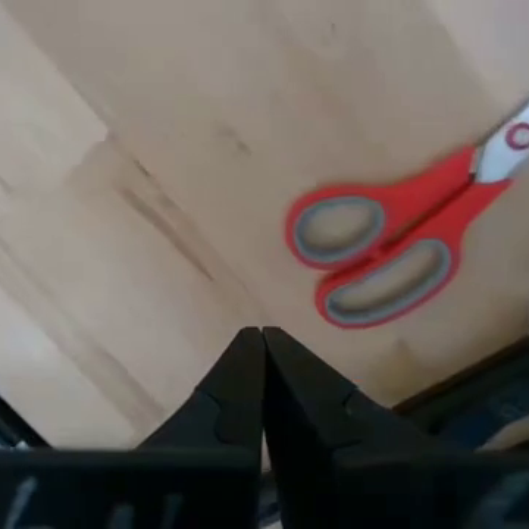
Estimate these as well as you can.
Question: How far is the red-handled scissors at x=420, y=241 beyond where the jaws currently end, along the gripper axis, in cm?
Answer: 11.7 cm

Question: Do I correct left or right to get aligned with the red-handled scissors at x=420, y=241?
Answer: right

